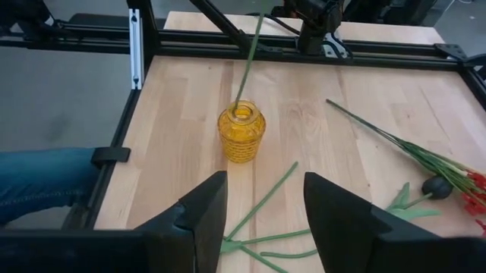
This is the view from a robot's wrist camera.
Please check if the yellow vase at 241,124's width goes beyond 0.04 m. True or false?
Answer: True
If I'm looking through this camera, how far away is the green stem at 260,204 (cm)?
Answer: Somewhere near 37.5 cm.
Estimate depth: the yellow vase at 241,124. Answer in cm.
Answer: It's roughly 34.7 cm from the lens.
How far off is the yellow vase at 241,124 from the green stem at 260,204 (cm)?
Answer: Close to 12.7 cm.
